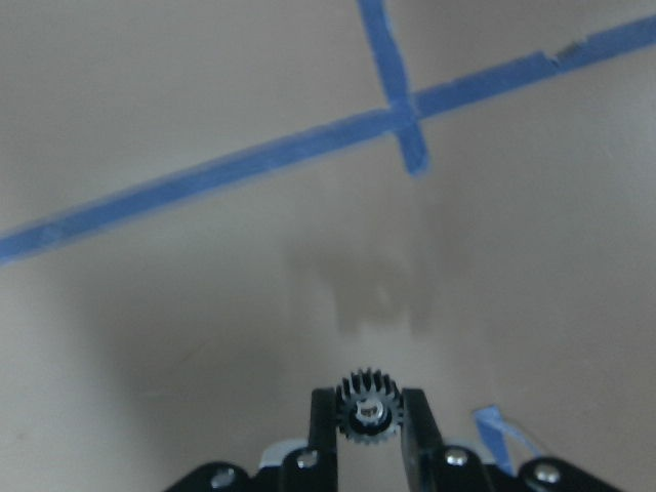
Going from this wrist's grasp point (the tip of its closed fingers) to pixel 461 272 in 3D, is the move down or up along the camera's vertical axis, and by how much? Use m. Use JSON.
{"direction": "up", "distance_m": 0.048}

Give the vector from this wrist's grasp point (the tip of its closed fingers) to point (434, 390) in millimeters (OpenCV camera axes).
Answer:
(31, 2, 39)

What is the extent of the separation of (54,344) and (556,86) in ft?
0.711

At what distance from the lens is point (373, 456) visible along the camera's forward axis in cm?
13.6

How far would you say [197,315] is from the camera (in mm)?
189

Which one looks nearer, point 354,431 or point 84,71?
point 354,431

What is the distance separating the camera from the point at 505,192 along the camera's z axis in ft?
0.598

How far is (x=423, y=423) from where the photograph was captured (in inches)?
5.10

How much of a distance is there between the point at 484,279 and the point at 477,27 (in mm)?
94

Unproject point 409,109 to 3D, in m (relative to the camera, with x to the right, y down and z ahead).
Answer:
(0.029, -0.051, 0.174)

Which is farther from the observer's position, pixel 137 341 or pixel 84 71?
pixel 137 341

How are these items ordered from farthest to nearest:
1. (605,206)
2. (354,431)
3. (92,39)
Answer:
(605,206) > (92,39) > (354,431)

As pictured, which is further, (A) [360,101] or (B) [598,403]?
(B) [598,403]

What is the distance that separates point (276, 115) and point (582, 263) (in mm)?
134

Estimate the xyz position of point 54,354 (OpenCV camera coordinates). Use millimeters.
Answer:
(-110, 43, 190)

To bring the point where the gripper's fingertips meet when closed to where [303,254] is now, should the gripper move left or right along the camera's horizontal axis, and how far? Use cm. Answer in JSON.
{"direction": "left", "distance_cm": 2.3}

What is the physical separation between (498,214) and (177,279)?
12.7 cm

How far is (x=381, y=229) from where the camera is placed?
7.23 inches

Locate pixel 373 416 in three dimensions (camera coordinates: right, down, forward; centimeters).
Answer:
(1.3, 5.0, 14.1)

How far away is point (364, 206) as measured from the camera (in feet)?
0.595

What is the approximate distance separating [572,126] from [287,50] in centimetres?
10.9

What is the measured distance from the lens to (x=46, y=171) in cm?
17.4

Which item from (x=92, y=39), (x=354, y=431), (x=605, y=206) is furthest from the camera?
(x=605, y=206)

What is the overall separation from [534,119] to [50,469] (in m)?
0.243

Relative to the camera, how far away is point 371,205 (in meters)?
0.181

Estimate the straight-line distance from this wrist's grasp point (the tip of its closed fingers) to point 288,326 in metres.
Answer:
0.050

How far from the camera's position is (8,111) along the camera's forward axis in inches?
6.66
